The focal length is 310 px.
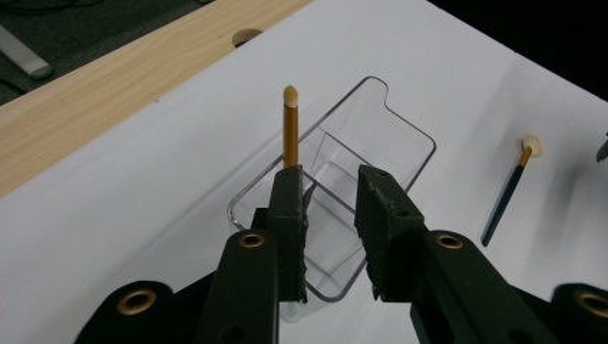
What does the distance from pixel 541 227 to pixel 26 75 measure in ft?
4.786

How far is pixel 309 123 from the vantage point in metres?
0.301

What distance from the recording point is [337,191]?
0.265m

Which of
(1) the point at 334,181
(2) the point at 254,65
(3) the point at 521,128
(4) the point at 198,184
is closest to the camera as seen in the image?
(4) the point at 198,184

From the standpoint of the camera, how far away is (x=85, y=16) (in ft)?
4.108

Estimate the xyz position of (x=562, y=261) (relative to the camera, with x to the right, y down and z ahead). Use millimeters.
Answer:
(231, 80, 276)

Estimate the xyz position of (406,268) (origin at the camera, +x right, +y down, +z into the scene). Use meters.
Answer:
(0.026, 0.025, 0.079)

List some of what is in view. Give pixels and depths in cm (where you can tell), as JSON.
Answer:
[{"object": "clear organizer", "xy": [400, 135]}, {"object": "gold brush", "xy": [288, 129], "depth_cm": 14.1}]

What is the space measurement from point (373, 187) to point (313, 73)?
26.8 centimetres

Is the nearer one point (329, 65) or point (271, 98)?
point (271, 98)

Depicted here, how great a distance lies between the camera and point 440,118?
1.105 ft

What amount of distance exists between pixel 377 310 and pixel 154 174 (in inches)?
7.83

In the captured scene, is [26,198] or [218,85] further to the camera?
[218,85]

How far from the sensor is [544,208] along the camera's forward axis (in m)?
0.302

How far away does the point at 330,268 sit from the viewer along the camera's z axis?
230 mm

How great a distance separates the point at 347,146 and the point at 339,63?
14.9 cm

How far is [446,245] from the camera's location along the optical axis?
70mm

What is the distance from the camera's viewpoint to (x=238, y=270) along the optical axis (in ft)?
0.202
